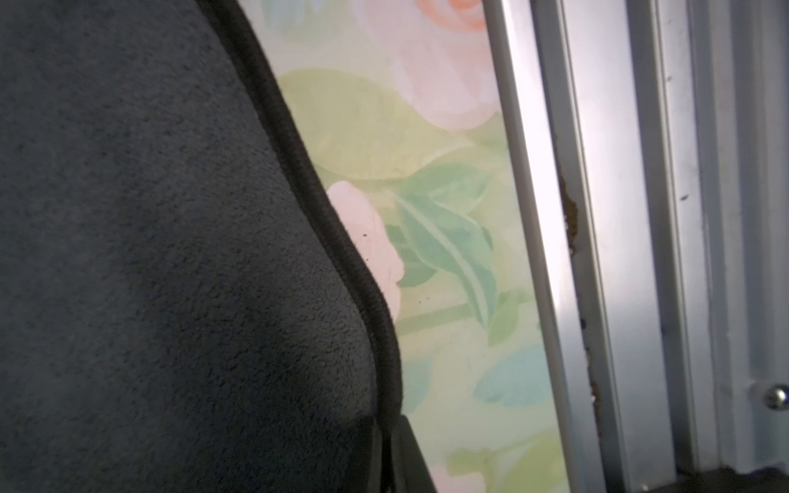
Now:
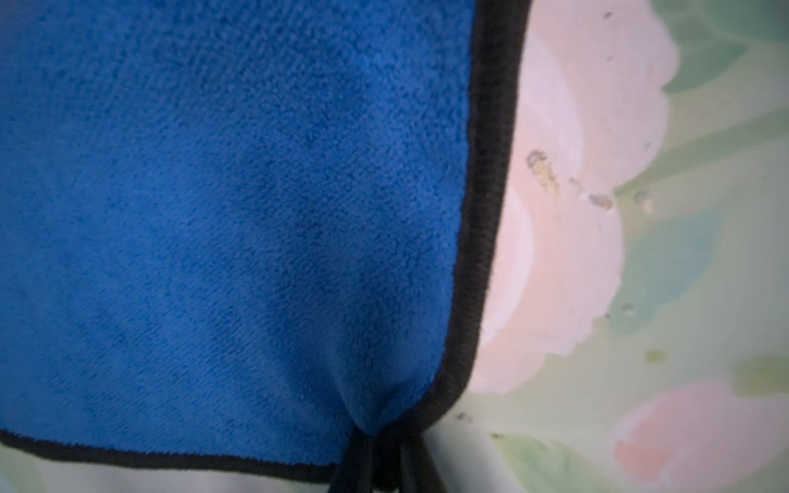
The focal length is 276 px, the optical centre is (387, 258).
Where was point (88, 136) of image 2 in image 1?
out of view
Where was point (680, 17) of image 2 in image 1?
[402, 247]
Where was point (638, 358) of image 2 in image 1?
hidden
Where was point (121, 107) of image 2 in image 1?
out of view
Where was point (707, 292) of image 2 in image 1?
[429, 408]
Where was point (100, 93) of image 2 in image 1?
out of view
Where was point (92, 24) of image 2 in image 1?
out of view
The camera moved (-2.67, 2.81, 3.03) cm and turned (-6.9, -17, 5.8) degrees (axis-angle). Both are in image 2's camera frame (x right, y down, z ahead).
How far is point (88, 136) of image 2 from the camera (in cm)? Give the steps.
In image 1: out of view, so can't triangulate
Depth ≈ 7.0 cm
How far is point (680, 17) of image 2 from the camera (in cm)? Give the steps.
In image 1: (402, 247)
Lens distortion: small, but non-square pixels can throw off triangulation
Depth ≈ 5.3 cm
